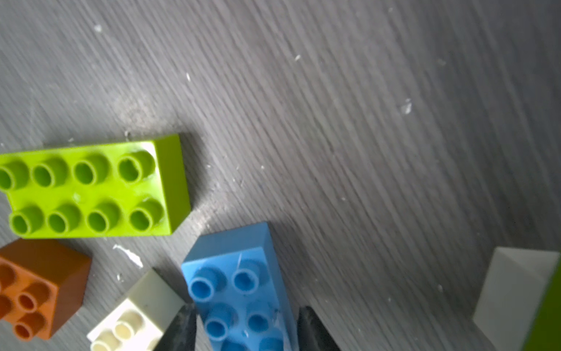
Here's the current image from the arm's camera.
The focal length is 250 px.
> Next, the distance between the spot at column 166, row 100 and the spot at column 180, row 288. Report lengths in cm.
~7.7 cm
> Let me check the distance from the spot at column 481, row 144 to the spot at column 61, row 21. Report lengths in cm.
~15.2 cm
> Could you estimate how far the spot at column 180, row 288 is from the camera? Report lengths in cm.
~10.8 cm
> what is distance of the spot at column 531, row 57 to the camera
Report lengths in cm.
~8.0 cm
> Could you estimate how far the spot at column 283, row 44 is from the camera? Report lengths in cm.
~8.2 cm
